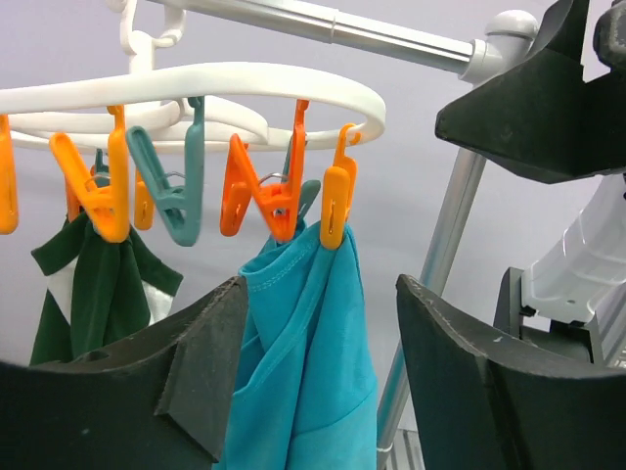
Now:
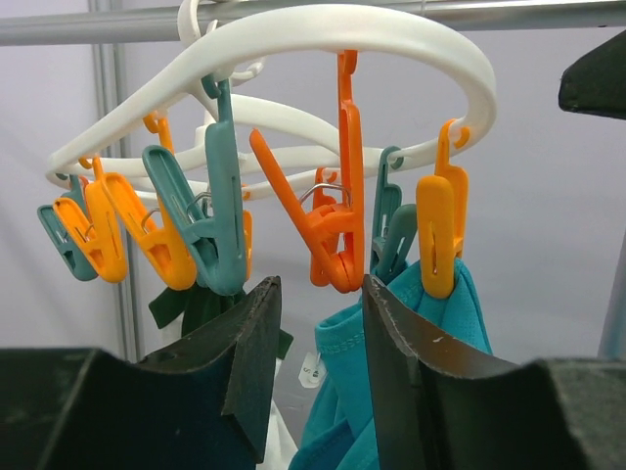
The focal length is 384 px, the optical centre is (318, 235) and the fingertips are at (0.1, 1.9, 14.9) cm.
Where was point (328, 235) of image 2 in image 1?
[274, 209]
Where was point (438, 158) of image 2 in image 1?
[337, 149]
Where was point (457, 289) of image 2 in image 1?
[344, 244]
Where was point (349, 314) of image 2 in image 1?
[265, 263]
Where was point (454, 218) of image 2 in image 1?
[347, 195]
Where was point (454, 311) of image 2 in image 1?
[341, 259]
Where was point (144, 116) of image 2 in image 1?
[111, 104]
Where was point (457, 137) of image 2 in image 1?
[352, 137]
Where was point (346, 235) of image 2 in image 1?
[286, 210]
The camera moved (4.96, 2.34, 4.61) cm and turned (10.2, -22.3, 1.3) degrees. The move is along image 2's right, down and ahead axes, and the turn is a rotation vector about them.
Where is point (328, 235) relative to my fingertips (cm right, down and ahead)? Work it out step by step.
Same point in image 1: (274, 209)
Lens distortion: small
Without the rotation = (274, 209) rotated by (-10.2, 22.3, -1.3) degrees = (427, 278)
Parallax in x = 427 − 328 = 99 px
Pixels from centre = 427 − 318 = 109 px
Depth = (focal length × move right − pixels from centre × move ahead) ÷ parallax = (384 × 4.96 − 109 × 4.61) ÷ 99 = (1904.64 − 502.49) ÷ 99 = 1402.15 ÷ 99 = 14.2 cm
Right of the camera = (x − centre x) × depth ÷ focal length = (328 − 318) × 14.2 ÷ 384 = 0.4 cm
Down from the camera = (y − centre y) × depth ÷ focal length = (235 − 235) × 14.2 ÷ 384 = 0.0 cm
Offset = (right, down, depth) − fingertips = (0.4, 0.0, 14.2) − (0.1, 1.9, 14.9) = (0.3, -1.9, -0.7) cm
Would closing now pinch that exact spot? no
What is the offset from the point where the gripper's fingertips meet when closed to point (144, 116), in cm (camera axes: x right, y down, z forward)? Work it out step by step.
Same point in image 1: (111, 104)
Lens distortion: small
Without the rotation = (111, 104) rotated by (-10.2, 22.3, -1.3) degrees = (280, 190)
Parallax in x = 280 − 144 = 136 px
Pixels from centre = 280 − 318 = -38 px
Depth = (focal length × move right − pixels from centre × move ahead) ÷ parallax = (384 × 4.96 − (-38) × 4.61) ÷ 136 = (1904.64 − (-175.18)) ÷ 136 = 2079.82 ÷ 136 = 15.3 cm
Right of the camera = (x − centre x) × depth ÷ focal length = (144 − 318) × 15.3 ÷ 384 = -6.9 cm
Down from the camera = (y − centre y) × depth ÷ focal length = (116 − 235) × 15.3 ÷ 384 = -4.7 cm
Offset = (right, down, depth) − fingertips = (-6.9, -4.7, 15.3) − (0.1, 1.9, 14.9) = (-7.0, -6.6, 0.4) cm
Would closing now pinch that exact spot? no
